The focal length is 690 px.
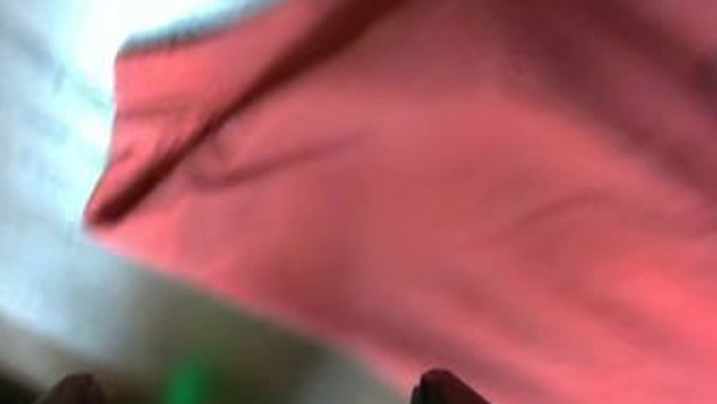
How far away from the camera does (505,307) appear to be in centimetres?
21.1

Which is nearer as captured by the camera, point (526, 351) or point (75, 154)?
point (75, 154)

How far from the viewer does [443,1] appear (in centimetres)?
15.5

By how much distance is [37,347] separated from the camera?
222 millimetres

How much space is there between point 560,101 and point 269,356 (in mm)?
119

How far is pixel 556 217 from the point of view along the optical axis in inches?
7.54

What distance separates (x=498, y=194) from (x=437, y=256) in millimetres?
26

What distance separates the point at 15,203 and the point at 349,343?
10.9 centimetres

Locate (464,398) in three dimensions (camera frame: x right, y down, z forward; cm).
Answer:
(1.2, 2.3, 8.6)

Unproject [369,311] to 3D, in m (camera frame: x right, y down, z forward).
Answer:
(0.002, 0.033, 0.212)

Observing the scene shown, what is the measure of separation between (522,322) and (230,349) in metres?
0.09

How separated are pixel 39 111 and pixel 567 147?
0.13 meters

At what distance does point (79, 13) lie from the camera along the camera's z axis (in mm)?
154

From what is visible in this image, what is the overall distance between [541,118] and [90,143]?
0.11 meters

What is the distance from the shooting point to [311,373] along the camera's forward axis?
22.8 cm

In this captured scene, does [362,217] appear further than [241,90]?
Yes

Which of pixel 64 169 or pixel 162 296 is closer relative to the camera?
pixel 64 169

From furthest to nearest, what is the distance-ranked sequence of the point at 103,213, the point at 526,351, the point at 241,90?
1. the point at 526,351
2. the point at 103,213
3. the point at 241,90

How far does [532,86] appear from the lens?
6.62 inches

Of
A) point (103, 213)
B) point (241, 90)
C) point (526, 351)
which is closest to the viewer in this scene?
point (241, 90)

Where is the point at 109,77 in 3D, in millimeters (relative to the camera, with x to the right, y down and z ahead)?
(-62, -31, 164)

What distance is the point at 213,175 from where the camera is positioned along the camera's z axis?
18.2 cm

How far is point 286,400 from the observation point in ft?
0.78
